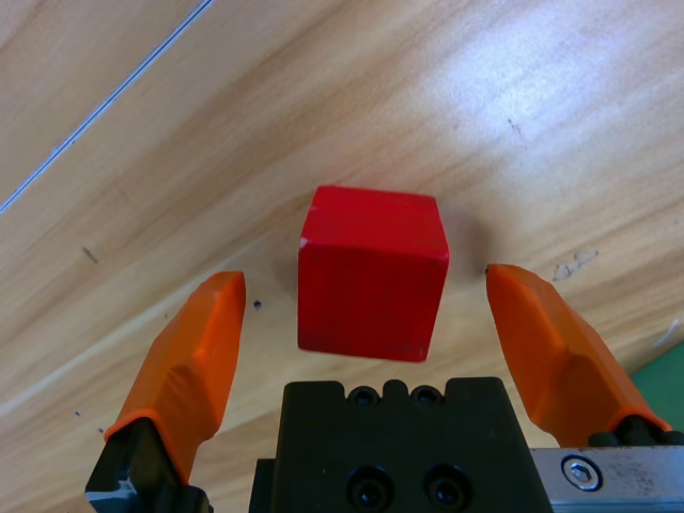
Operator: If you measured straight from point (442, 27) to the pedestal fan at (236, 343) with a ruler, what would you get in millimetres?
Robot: The camera can't see the pedestal fan from here.
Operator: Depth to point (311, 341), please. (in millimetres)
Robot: From the lens, point (311, 341) is about 128 millimetres away.
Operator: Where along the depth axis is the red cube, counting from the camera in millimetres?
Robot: The range from the camera to the red cube is 114 millimetres.
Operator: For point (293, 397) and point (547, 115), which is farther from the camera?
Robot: Between point (547, 115) and point (293, 397), the one that lies farther from the camera is point (547, 115).
